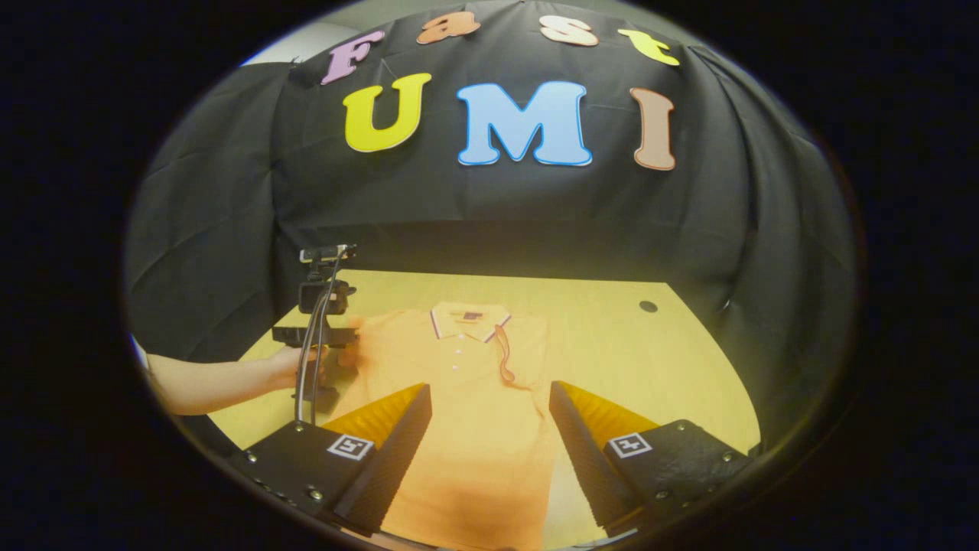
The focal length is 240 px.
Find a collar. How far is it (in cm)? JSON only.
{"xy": [460, 318], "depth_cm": 52.3}
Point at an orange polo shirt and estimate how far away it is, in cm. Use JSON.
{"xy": [480, 441], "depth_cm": 27.2}
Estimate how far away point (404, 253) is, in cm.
72.8
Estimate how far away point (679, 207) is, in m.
0.538
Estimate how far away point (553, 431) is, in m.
0.282
